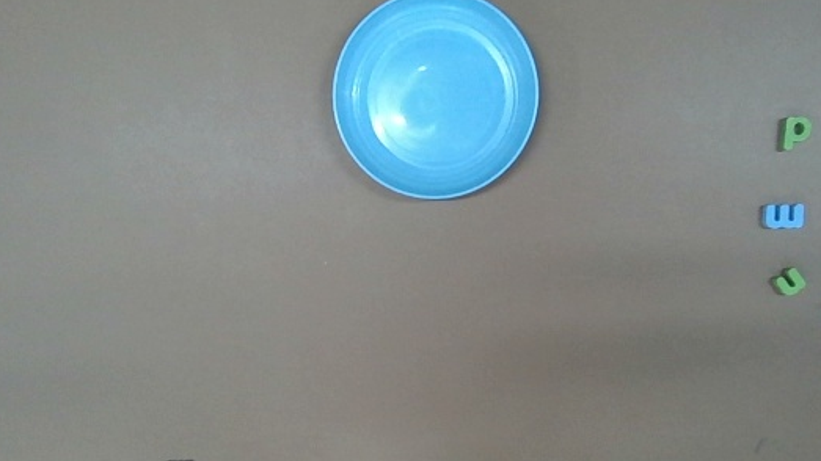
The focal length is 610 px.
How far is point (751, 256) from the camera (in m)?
0.615
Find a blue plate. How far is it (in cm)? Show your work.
Location: (435, 93)
Edges: (332, 94), (540, 94)
Size in pixels = 540 - 332 = 208 px
Physical size: about 20.2 cm
Depth = focal length * physical size / size in pixels = 610 * 20.2 / 208 = 59.2 cm
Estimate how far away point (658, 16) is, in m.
0.590
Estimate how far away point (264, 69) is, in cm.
61.6
